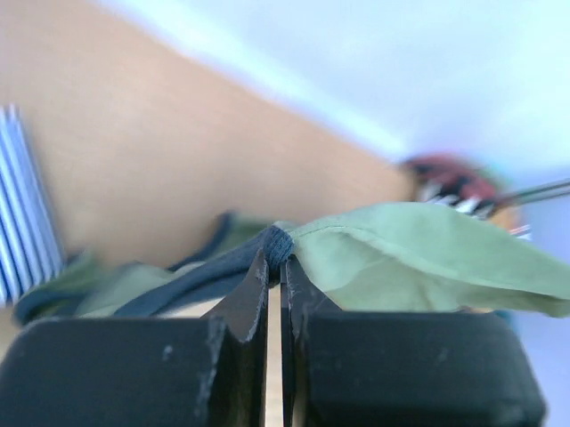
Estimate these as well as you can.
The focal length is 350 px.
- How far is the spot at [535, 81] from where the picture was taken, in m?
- approx. 0.531 m
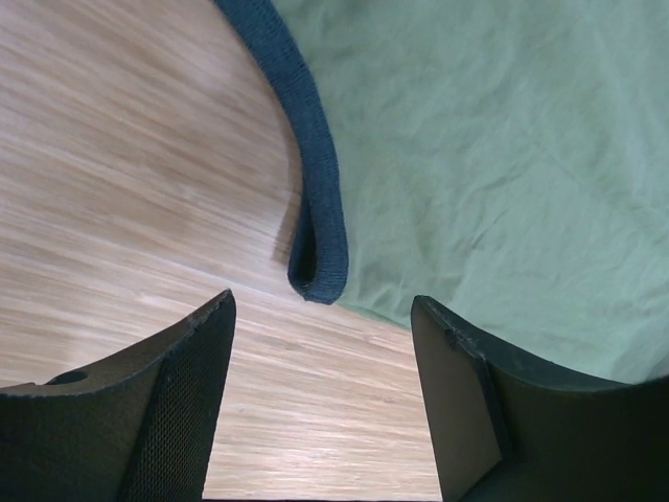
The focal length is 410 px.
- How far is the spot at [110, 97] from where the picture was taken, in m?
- approx. 0.143 m
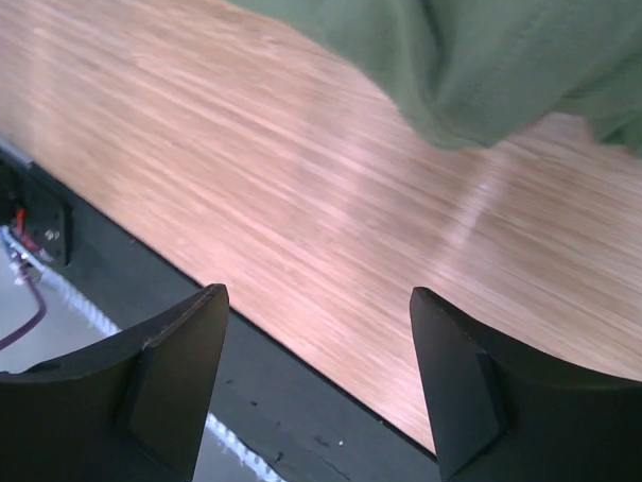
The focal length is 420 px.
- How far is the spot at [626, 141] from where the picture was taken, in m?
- approx. 0.139 m
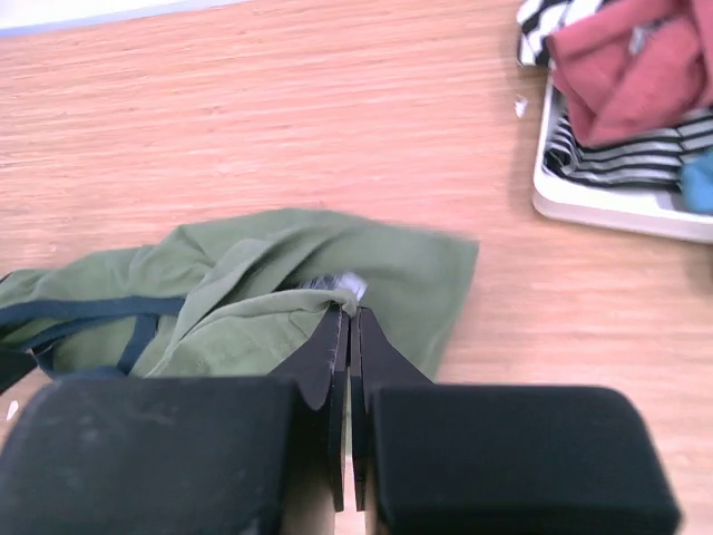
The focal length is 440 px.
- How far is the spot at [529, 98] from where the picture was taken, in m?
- approx. 0.398 m
